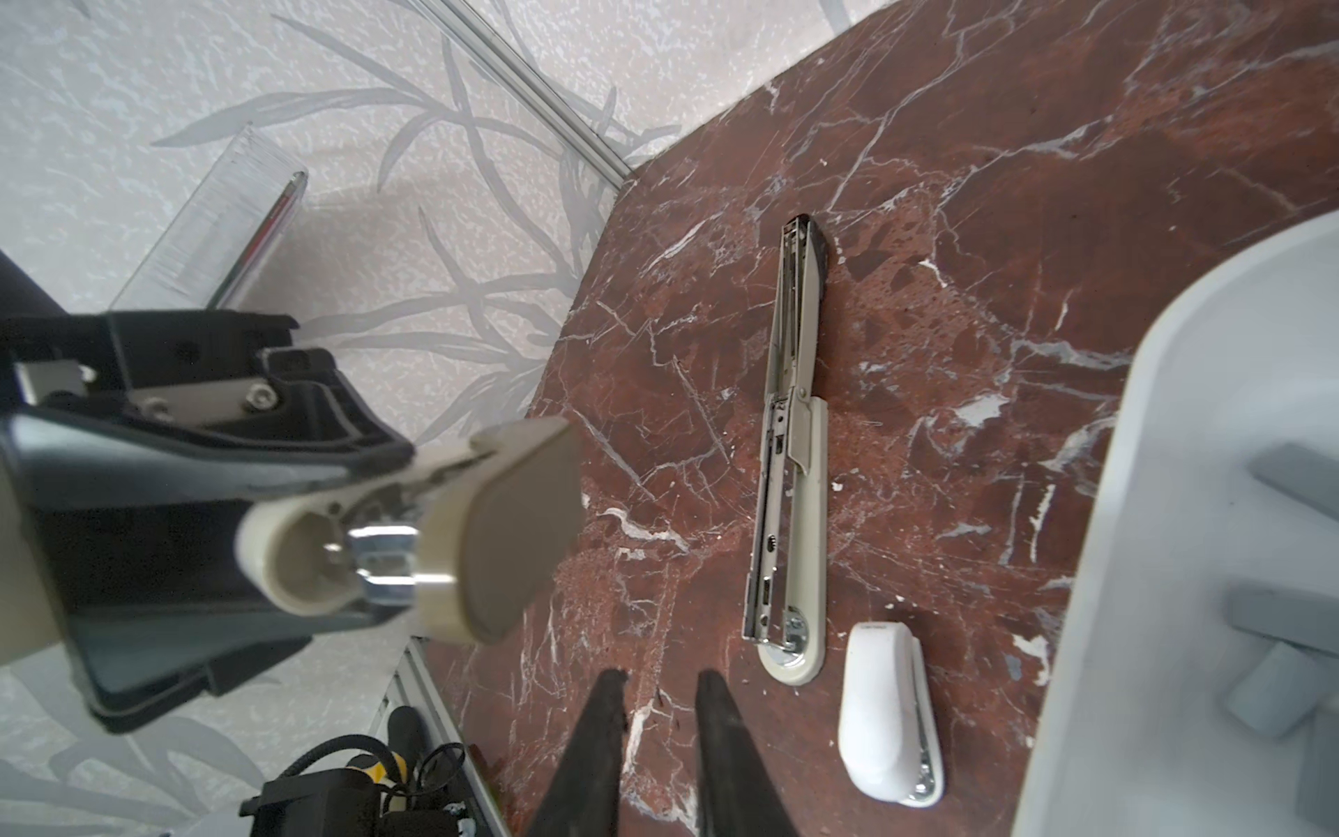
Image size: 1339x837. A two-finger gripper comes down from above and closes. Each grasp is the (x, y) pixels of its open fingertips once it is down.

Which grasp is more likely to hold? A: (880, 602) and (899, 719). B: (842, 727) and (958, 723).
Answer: B

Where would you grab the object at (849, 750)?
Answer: [[894, 608], [907, 829]]

